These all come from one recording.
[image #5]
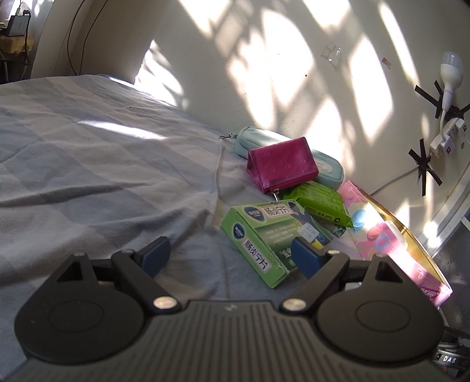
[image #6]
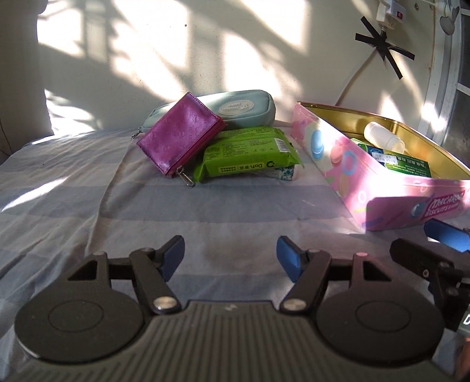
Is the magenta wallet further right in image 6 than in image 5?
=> No
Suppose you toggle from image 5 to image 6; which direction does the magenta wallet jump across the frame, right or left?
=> Left
